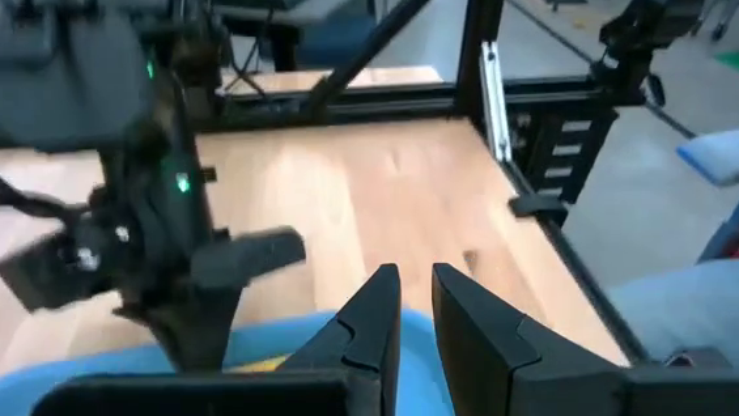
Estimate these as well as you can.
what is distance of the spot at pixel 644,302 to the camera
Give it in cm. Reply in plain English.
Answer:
Depth: 53.7 cm.
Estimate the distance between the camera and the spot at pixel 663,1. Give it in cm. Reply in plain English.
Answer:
I'd say 51.7 cm.
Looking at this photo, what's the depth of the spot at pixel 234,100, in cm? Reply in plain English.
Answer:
57.9 cm from the camera.
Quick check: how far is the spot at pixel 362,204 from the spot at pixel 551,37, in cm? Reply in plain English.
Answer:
Straight line: 333.9 cm.
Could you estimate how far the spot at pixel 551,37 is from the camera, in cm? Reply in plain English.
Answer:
That's 319.6 cm.
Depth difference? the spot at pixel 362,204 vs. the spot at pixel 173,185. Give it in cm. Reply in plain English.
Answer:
That's about 20.5 cm.
